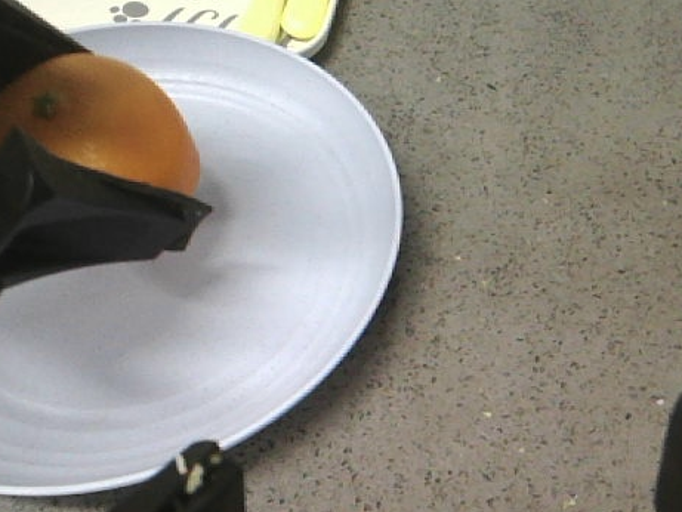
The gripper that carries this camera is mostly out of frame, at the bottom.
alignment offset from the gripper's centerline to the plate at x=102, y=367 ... left 131 mm; down 57 mm
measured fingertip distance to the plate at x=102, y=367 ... 210 mm
